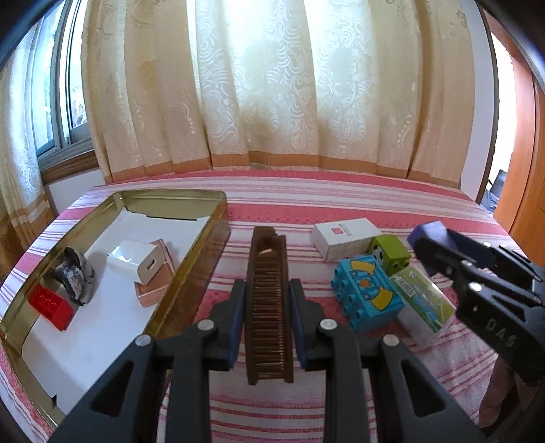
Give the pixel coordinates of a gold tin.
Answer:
(191, 273)
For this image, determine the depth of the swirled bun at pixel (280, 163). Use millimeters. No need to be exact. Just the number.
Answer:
Can't see any swirled bun
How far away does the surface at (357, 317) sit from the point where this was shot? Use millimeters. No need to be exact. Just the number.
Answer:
139
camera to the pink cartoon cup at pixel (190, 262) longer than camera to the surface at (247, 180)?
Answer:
Can't see any pink cartoon cup
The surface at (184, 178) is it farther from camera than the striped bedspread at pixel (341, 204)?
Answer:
Yes
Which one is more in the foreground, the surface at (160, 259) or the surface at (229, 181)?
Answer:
surface at (160, 259)
